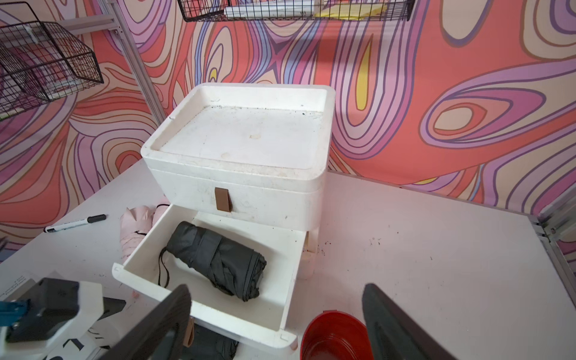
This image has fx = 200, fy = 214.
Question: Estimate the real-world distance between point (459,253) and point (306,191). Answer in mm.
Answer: Around 400 mm.

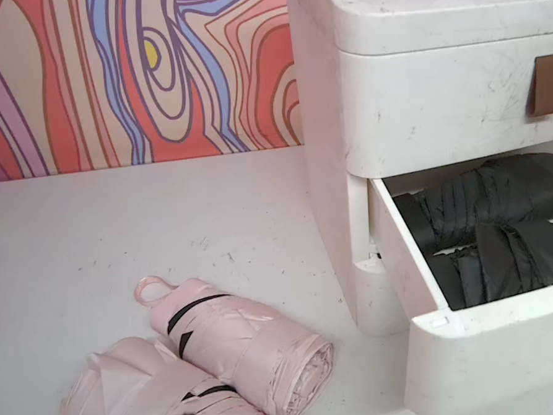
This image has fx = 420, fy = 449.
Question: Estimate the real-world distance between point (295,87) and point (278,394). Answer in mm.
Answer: Around 431 mm.

